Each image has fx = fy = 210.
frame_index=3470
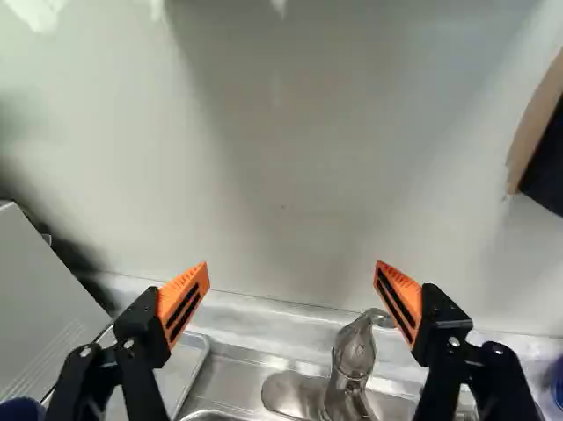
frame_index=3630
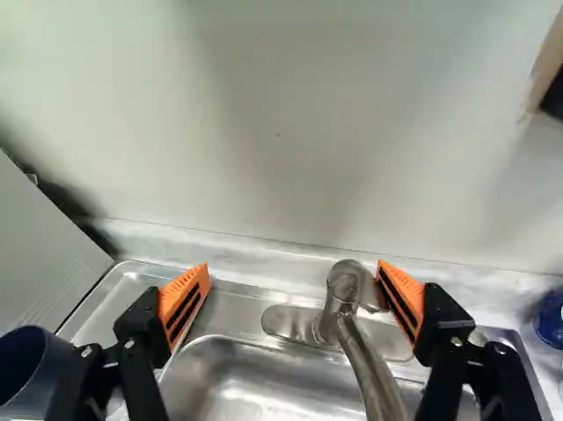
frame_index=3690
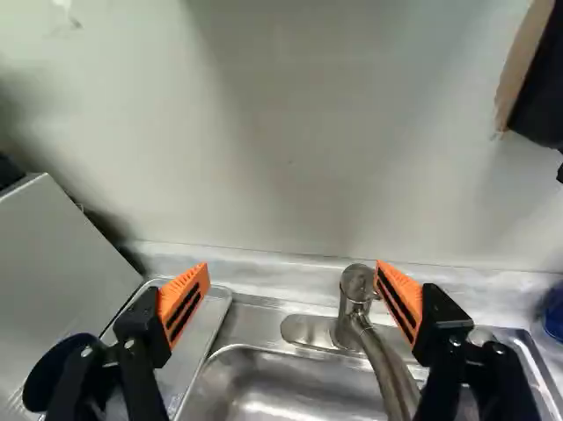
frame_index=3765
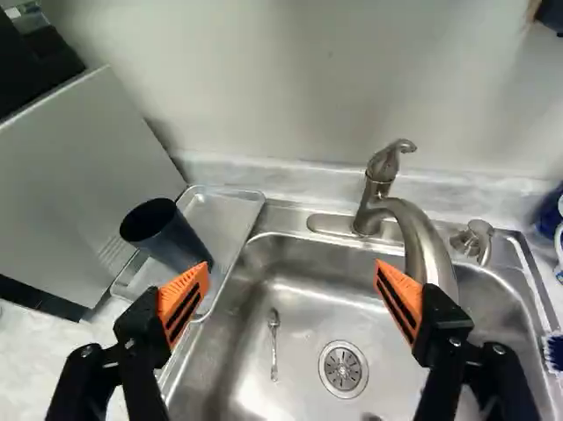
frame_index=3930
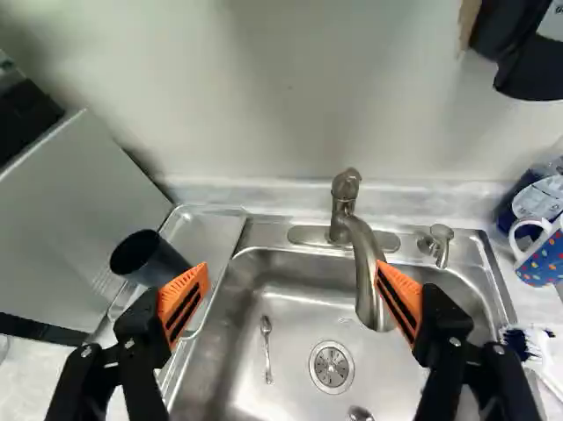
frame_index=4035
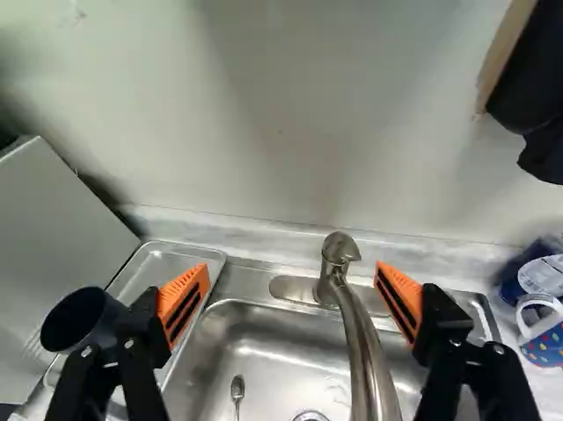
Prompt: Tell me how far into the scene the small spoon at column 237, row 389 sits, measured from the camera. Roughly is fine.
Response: around 51 cm

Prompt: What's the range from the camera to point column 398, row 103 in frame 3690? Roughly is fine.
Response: around 24 cm

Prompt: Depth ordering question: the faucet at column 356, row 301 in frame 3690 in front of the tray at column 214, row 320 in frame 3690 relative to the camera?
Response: yes

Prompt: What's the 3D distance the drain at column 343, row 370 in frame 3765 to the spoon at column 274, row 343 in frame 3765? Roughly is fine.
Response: around 18 cm

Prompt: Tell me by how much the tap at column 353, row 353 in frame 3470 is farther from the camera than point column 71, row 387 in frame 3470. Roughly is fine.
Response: around 14 cm

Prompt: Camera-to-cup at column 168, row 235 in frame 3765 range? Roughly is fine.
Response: around 32 cm

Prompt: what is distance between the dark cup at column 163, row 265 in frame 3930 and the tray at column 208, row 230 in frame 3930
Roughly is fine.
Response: around 22 cm

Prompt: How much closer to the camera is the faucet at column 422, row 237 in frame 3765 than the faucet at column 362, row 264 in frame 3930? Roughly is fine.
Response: 4 cm

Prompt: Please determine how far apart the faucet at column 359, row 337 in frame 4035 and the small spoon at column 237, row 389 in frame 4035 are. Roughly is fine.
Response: around 46 cm

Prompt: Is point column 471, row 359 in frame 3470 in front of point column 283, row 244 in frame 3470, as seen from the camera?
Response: yes

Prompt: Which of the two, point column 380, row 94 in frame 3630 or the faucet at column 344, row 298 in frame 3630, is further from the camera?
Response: the faucet at column 344, row 298 in frame 3630

